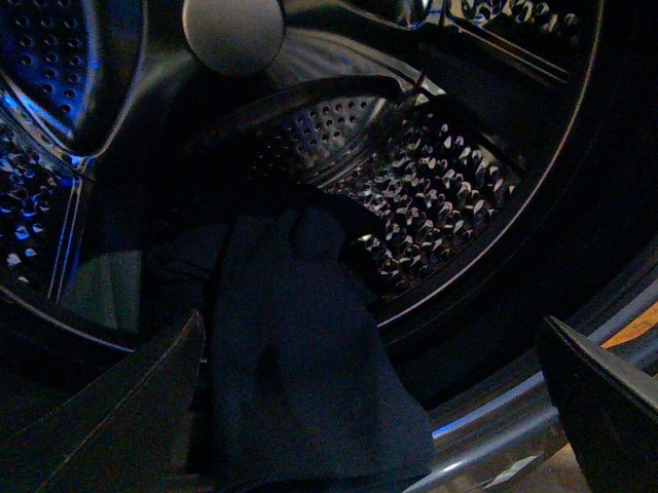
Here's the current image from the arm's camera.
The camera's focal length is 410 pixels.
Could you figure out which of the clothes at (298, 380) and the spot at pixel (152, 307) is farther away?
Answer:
The spot at pixel (152, 307) sits farther back.
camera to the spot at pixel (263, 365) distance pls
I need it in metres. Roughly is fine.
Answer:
The spot at pixel (263, 365) sits about 0.26 metres away.
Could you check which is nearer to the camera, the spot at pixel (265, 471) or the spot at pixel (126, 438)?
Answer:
The spot at pixel (126, 438) is nearer the lens.
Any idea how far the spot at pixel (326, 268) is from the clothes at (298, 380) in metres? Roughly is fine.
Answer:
They're about 0.09 metres apart.
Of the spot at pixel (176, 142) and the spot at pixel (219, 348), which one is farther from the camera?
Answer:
The spot at pixel (176, 142), I'd say.
